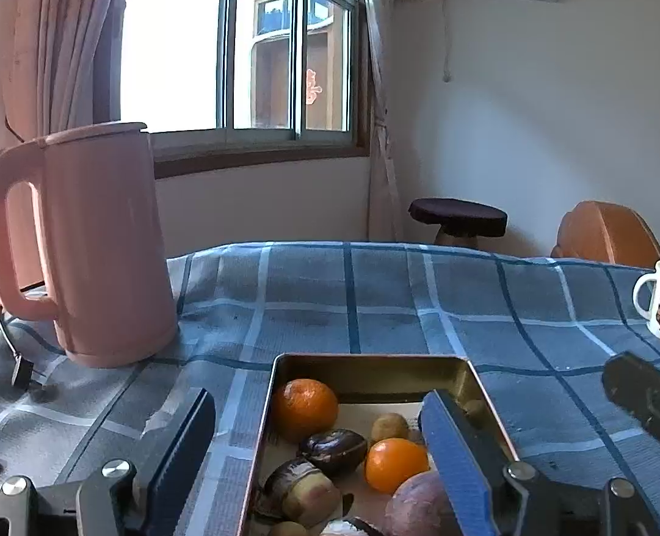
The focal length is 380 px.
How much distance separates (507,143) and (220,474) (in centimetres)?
262.6

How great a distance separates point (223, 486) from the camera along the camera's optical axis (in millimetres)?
201

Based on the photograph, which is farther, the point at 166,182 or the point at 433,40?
the point at 433,40

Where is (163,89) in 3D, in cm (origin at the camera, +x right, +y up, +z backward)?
(-58.9, 65.9, -115.6)

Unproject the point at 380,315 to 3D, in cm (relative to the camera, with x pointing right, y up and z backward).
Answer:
(5.6, -5.3, -41.5)

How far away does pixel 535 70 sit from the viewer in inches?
78.57

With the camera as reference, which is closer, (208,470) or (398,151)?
(208,470)

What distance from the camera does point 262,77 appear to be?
1618mm

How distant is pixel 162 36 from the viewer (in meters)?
1.068

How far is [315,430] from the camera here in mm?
231

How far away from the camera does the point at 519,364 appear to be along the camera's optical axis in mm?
336

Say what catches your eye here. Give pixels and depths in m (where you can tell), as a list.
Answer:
- pink kettle [87,248]: 0.283 m
- purple round fruit [419,510]: 0.145 m
- orange [306,408]: 0.233 m
- blue checked cloth [373,296]: 0.436 m
- metal tray [367,364]: 0.276 m
- wide window [245,40]

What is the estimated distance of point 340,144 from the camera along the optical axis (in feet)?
7.190

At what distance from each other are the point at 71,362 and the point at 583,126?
108.17 inches

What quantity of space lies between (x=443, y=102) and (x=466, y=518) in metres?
2.757

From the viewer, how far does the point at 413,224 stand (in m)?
2.594

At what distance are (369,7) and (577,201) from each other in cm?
186.1

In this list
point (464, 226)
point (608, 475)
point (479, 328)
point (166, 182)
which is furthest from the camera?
point (464, 226)
